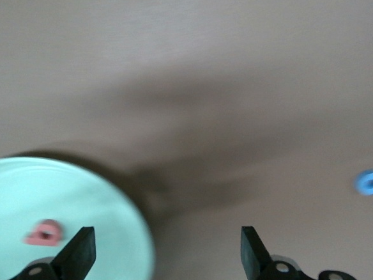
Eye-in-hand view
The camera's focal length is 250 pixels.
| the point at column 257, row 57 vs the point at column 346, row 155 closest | The point at column 257, row 57. |
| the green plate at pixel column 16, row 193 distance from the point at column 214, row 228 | 19.1 centimeters. |
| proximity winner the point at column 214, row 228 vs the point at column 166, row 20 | The point at column 166, row 20. |
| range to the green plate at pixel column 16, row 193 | 22.2 centimeters. |
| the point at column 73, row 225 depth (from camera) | 23.6 centimeters. |
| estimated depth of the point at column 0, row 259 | 24.1 centimeters. |
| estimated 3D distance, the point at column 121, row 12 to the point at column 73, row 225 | 19.7 centimeters. |
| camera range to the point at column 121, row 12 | 19.2 centimeters. |
